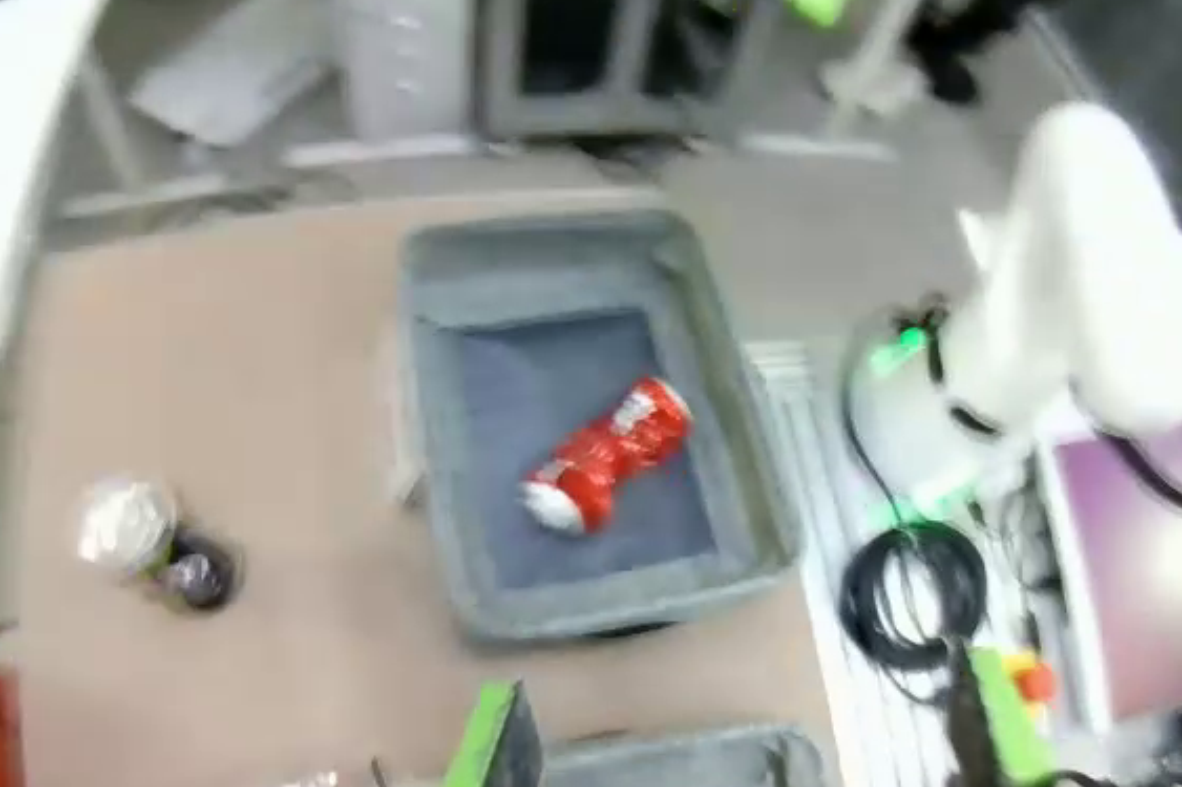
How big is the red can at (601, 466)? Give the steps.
Actual size ~ 12.6 cm
Endpoints: (544, 524), (674, 393)
Apparent size = sqrt((674 - 544)**2 + (524 - 393)**2) = 185 px
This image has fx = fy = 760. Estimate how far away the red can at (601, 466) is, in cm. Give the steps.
Depth = focal length * actual size / apparent size = 760 * 12.6 / 185 = 51.8 cm
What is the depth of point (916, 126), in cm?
184.7
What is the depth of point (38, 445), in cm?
47.2
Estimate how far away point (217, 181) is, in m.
1.360
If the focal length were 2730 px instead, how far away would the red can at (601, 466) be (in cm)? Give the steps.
Depth = focal length * actual size / apparent size = 2730 * 12.6 / 185 = 185.9 cm
